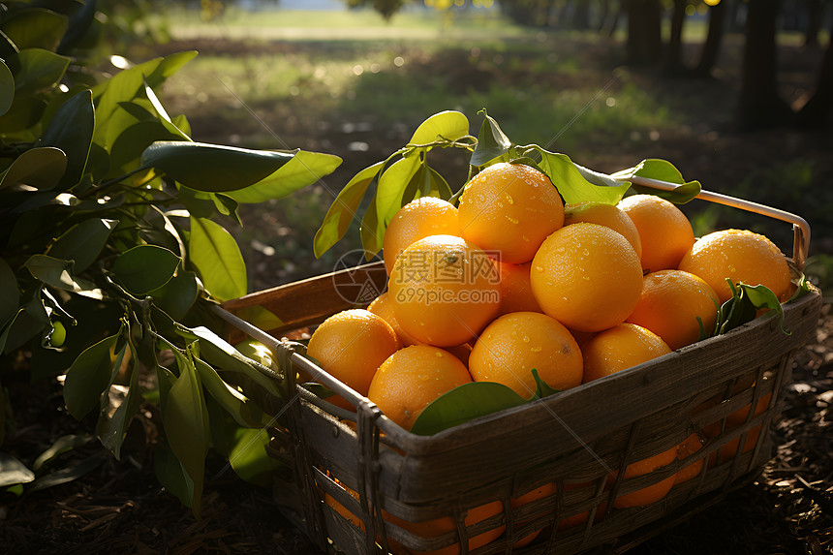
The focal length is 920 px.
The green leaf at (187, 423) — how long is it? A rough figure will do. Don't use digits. one hundred ten millimetres
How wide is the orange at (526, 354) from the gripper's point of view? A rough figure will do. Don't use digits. seventy-two millimetres
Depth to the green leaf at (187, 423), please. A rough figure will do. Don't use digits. six hundred ten millimetres
